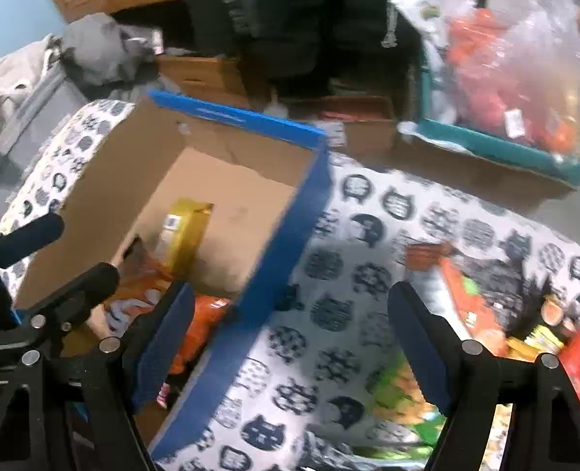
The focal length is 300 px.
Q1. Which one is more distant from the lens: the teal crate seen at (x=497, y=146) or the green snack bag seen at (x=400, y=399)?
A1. teal crate

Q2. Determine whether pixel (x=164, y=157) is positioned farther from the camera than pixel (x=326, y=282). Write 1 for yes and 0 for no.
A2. 1

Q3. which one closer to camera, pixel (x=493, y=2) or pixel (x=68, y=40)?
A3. pixel (x=493, y=2)

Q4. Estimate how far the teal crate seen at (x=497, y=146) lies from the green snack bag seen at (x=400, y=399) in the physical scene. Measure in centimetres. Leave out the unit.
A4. 37.2

